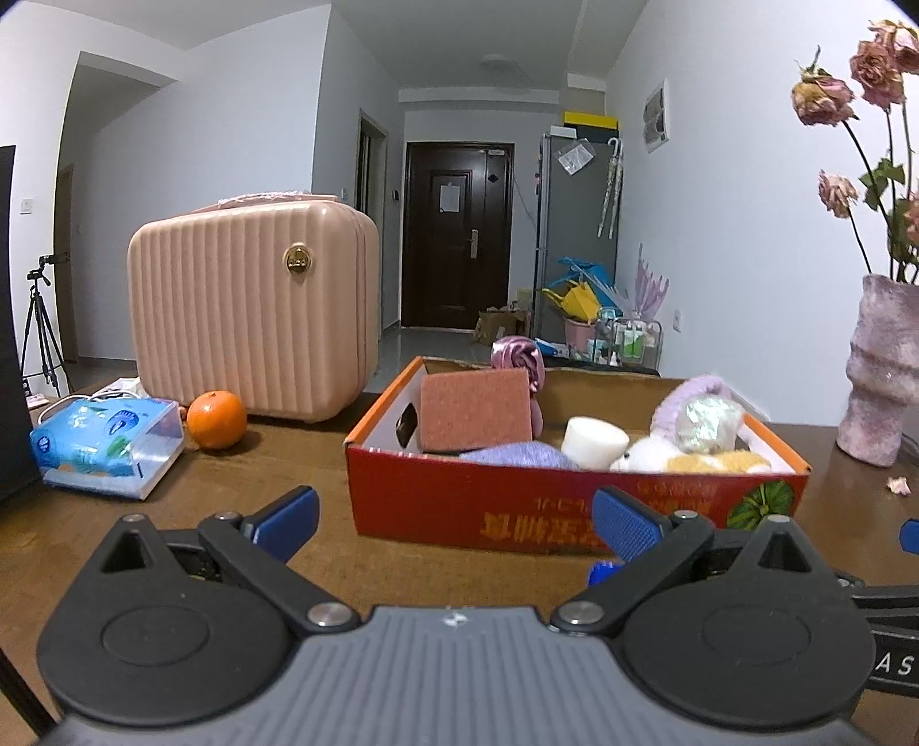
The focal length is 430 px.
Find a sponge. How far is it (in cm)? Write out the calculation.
Location: (470, 410)
Edges: (419, 414), (529, 407)
Span in the image = √((529 − 419)² + (414 − 407)²) = 110 px
True span ≈ 9.8 cm
Depth = focal length × true span ÷ span in the image = 430 × 9.8 ÷ 110 = 38.3 cm
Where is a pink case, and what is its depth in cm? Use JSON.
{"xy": [221, 314], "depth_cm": 40.6}
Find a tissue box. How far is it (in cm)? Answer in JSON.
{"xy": [113, 446], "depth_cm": 26.3}
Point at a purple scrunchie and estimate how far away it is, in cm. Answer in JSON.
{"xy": [512, 350], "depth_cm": 41.0}
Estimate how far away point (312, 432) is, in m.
0.43
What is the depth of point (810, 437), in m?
0.45
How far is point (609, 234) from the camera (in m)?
2.73
